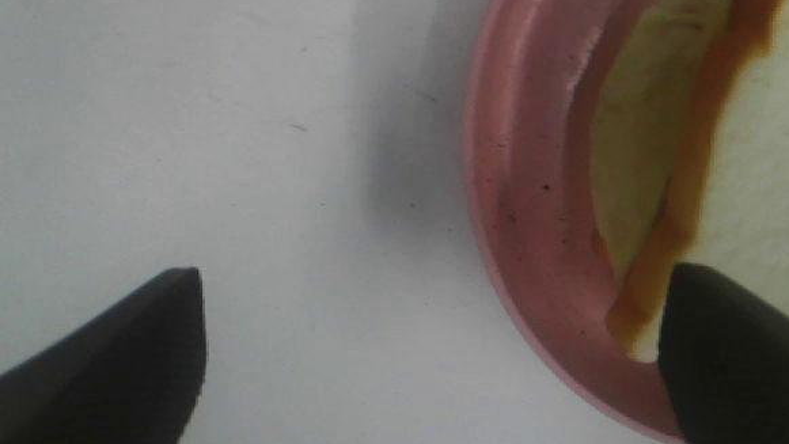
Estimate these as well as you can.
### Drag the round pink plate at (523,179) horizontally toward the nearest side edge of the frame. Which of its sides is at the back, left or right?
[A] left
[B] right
[A]

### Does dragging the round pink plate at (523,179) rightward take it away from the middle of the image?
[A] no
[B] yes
[B]

